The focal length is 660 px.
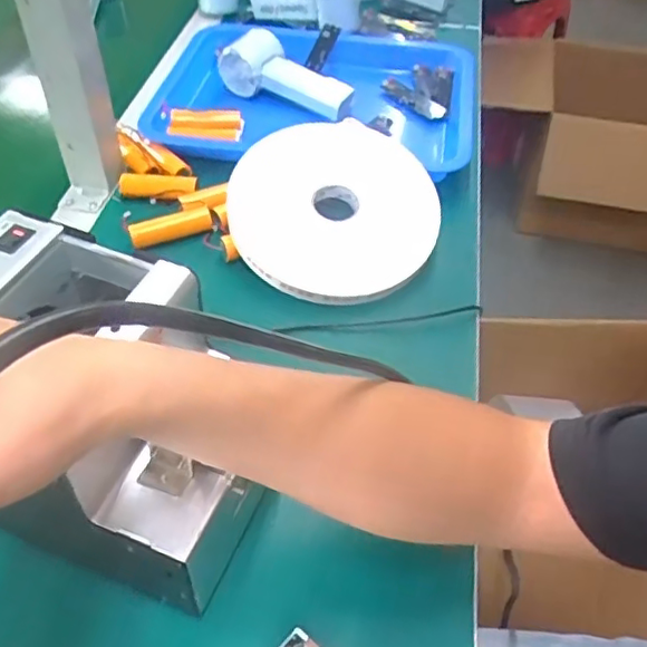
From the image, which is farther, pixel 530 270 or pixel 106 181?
pixel 530 270

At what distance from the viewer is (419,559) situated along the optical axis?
373 millimetres

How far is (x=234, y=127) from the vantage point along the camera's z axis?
0.669m

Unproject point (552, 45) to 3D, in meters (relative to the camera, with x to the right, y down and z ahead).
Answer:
(0.591, -0.717, 1.689)

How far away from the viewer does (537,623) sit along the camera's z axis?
25.02 inches

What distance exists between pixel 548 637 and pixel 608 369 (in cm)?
62.5

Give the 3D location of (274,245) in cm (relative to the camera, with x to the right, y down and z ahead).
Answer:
(-4.0, -6.4, 53.9)

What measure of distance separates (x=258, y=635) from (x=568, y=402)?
948mm

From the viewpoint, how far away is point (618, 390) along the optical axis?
1.151m

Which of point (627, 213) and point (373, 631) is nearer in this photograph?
point (373, 631)

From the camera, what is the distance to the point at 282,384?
298 mm

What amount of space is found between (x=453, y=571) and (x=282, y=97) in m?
0.536

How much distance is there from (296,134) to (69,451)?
416mm

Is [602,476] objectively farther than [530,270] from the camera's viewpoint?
No

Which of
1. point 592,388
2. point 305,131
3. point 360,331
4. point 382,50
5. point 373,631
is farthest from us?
point 592,388

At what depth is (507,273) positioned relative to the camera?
6.085 ft

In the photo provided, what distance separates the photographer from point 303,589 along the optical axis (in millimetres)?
364

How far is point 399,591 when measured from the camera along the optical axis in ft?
1.212

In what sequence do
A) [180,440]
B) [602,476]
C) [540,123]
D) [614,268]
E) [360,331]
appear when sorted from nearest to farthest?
[180,440] < [602,476] < [360,331] < [540,123] < [614,268]

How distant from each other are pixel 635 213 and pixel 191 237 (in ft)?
4.266

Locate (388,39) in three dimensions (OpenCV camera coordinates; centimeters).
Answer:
(8.0, -34.8, 80.2)

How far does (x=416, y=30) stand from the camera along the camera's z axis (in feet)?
2.891

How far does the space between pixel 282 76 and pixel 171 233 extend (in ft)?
0.810
